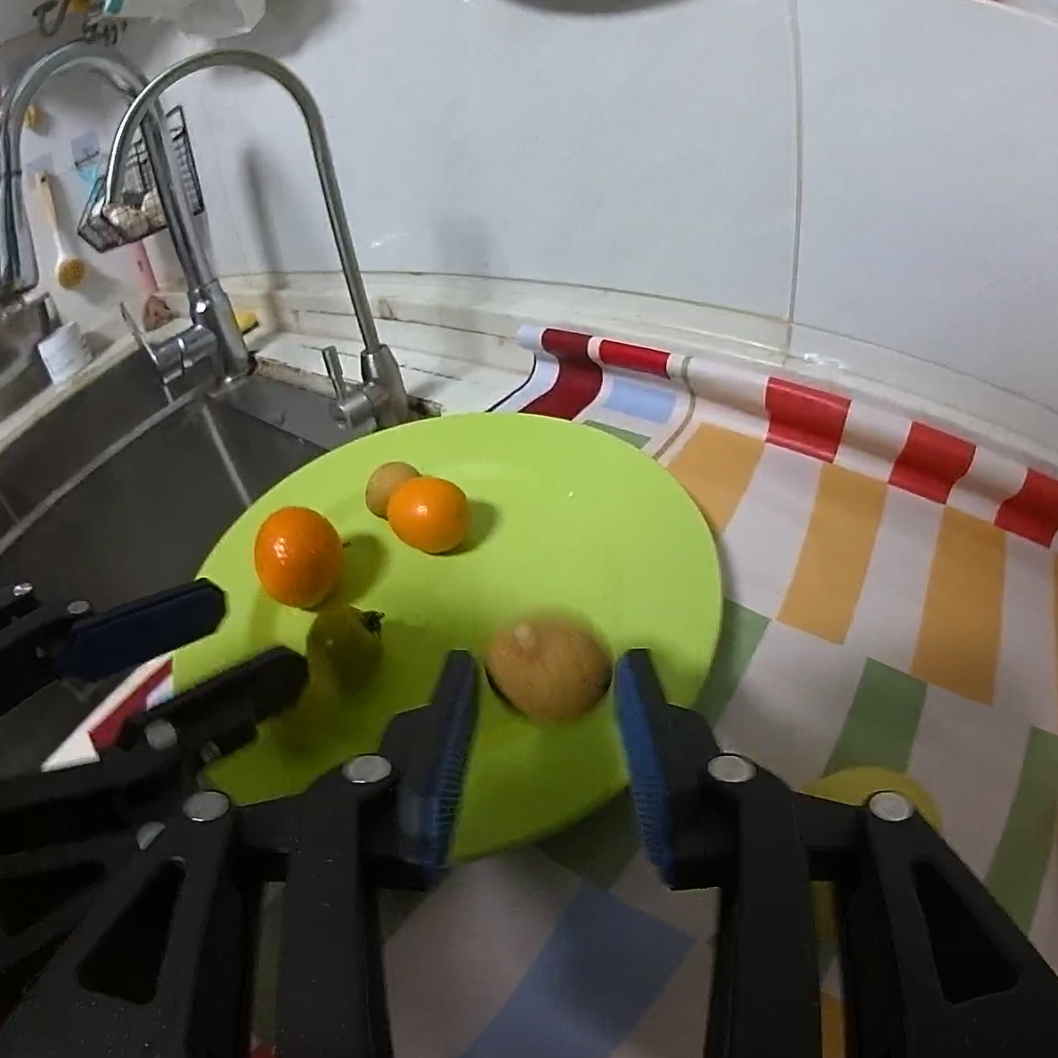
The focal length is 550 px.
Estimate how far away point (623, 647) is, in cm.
17.8
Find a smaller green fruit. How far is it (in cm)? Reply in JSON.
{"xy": [343, 642], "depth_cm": 17.2}
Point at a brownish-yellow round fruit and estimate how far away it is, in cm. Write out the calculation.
Position in the image: (387, 477)
Endpoints: (368, 509), (404, 462)
Size in the image = √((404 − 368)² + (509 − 462)²) = 59 px
Real size ≈ 2.7 cm
Depth = focal length × real size ÷ size in the image = 550 × 2.7 ÷ 59 = 25.2 cm
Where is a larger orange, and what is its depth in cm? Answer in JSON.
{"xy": [298, 545], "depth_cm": 19.7}
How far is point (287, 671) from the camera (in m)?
0.12
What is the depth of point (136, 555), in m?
0.30
